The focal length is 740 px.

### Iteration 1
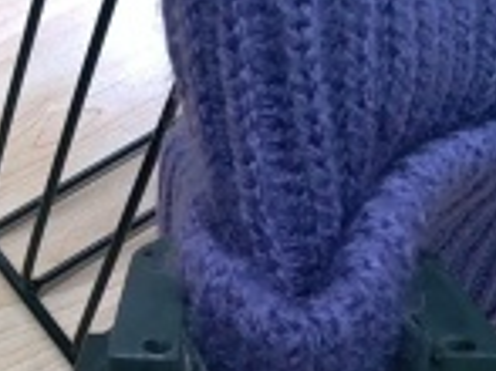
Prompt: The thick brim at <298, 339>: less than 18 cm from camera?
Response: Yes.

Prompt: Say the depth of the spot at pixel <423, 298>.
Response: Approximately 8.5 cm.

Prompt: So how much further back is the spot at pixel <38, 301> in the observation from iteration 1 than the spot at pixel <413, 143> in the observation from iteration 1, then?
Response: Approximately 15.2 cm.


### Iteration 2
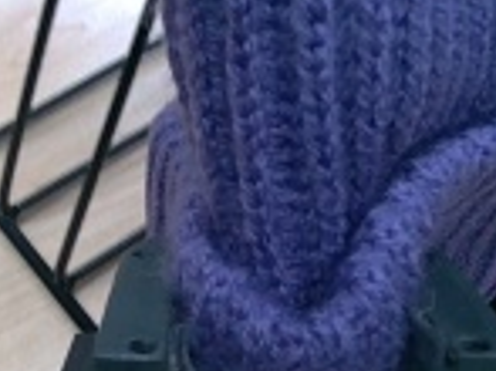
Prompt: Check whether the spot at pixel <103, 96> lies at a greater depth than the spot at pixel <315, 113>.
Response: Yes.

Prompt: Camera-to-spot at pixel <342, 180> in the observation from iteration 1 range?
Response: Approximately 8.0 cm.

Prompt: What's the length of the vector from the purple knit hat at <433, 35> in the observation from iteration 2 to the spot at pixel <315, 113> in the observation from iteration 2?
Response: Approximately 1.6 cm.

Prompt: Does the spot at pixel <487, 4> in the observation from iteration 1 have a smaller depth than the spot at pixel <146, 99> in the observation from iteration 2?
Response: Yes.

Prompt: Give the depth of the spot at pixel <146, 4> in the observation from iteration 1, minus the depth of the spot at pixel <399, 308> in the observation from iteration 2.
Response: 26.8 cm.

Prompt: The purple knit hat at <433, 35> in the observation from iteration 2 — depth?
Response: Approximately 8.0 cm.

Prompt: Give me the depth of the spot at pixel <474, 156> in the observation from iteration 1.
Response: Approximately 8.9 cm.

